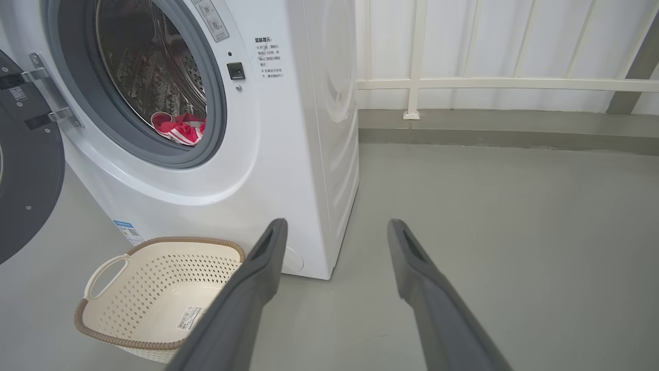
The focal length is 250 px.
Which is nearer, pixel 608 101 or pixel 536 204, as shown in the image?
pixel 536 204

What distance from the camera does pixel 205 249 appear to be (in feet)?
1.786

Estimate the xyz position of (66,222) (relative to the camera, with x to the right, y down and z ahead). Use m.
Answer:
(-0.939, 0.133, 0.872)

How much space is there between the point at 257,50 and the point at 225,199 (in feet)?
0.901

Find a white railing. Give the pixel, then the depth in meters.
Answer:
[489,82], 0.955 meters

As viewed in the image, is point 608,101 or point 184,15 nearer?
point 184,15

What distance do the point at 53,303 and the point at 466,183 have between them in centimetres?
118.2

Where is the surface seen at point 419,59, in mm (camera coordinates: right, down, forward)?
(351, -478, 950)

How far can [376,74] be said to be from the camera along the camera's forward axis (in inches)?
41.92

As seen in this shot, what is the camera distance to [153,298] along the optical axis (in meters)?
0.563

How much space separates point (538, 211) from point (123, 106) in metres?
1.014

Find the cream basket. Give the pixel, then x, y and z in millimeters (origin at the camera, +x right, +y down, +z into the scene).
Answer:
(155, 288), at (-392, 236, 565)

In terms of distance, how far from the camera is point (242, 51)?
319 millimetres

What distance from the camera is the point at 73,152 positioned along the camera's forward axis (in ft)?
1.643

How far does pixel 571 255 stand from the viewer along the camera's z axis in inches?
21.29

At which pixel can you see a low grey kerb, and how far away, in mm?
(515, 128), 929 mm

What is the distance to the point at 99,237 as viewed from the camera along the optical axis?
0.777m

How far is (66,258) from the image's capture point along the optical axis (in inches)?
28.24

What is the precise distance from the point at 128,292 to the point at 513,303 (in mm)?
777

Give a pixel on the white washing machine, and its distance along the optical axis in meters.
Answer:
(288, 155), 0.374 meters

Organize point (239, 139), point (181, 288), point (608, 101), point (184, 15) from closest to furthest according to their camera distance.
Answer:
point (184, 15), point (239, 139), point (181, 288), point (608, 101)
